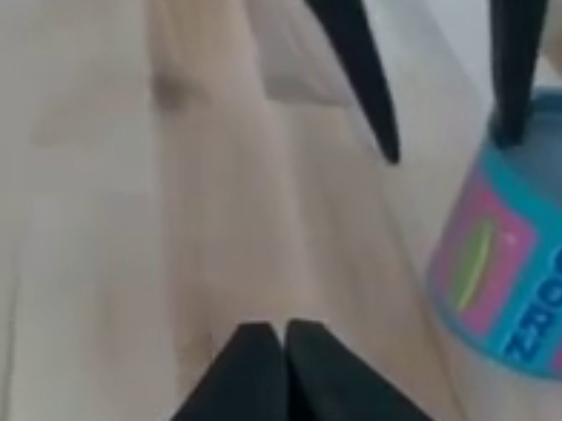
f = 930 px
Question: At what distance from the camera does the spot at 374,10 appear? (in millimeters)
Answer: 420 mm

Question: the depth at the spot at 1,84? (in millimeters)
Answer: 325 mm

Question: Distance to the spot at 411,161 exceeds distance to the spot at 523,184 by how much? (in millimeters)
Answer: 97 mm

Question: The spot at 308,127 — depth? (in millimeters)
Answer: 342 mm

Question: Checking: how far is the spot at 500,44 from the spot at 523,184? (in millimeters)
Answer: 36 mm

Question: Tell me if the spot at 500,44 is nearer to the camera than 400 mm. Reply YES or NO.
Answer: YES

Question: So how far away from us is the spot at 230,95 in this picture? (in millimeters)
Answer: 349 mm

